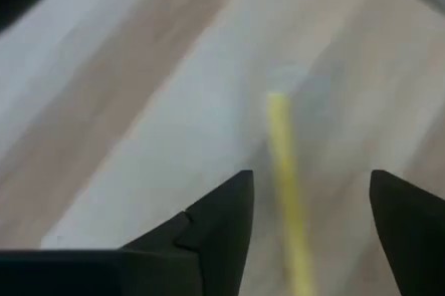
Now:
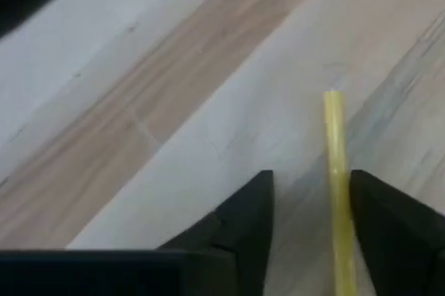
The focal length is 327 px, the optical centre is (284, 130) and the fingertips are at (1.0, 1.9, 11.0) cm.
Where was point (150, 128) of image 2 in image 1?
[106, 126]
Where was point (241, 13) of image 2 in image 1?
[175, 9]
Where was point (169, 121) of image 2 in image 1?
[122, 119]
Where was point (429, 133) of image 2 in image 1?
[360, 109]
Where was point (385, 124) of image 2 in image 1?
[320, 106]
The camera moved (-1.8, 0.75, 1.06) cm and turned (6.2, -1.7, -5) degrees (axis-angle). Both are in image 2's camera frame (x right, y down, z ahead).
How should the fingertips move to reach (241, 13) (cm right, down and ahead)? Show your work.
In image 1: (175, 9)
Lens distortion: small
Corrected for the turn = (175, 9) rotated by (-6.2, 1.7, 5) degrees = (198, 41)
Disparity in x = 198 − 241 = -43 px
Pixels from centre = 198 − 284 = -86 px
Depth = (focal length × move right − pixels from centre × move ahead) / disparity = (327 × (-1.8) − (-86) × 1.06) / (-43) = (-588.6 − (-91.16)) / (-43) = -497.44 / (-43) = 11.6 cm
Right of the camera = (x − centre x) × depth / focal length = (241 − 284) × 11.6 / 327 = -1.5 cm
Down from the camera = (y − centre y) × depth / focal length = (13 − 130) × 11.6 / 327 = -4.2 cm
Offset = (right, down, depth) − fingertips = (-1.5, -4.2, 11.6) − (1.0, 1.9, 11.0) = (-2.5, -6.1, 0.6) cm
Between the fingers? no
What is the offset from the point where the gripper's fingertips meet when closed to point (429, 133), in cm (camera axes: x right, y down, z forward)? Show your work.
In image 1: (360, 109)
Lens distortion: small
Corrected for the turn = (360, 109) rotated by (-6.2, 1.7, 5) degrees = (370, 152)
Disparity in x = 370 − 429 = -59 px
Pixels from centre = 370 − 284 = 86 px
Depth = (focal length × move right − pixels from centre × move ahead) / disparity = (327 × (-1.8) − 86 × 1.06) / (-59) = (-588.6 − 91.16) / (-59) = -679.76 / (-59) = 11.5 cm
Right of the camera = (x − centre x) × depth / focal length = (429 − 284) × 11.5 / 327 = 5.1 cm
Down from the camera = (y − centre y) × depth / focal length = (133 − 130) × 11.5 / 327 = 0.1 cm
Offset = (right, down, depth) − fingertips = (5.1, 0.1, 11.5) − (1.0, 1.9, 11.0) = (4.1, -1.8, 0.5) cm
Between the fingers? maybe
